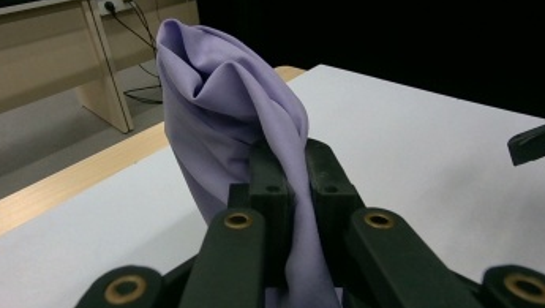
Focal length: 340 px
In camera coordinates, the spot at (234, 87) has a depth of one hundred four millimetres.
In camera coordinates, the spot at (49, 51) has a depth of one thousand three hundred sixty-nine millimetres.
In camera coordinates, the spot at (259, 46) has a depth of one thousand four hundred ninety-two millimetres.
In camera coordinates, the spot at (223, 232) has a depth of sixty-eight millimetres.
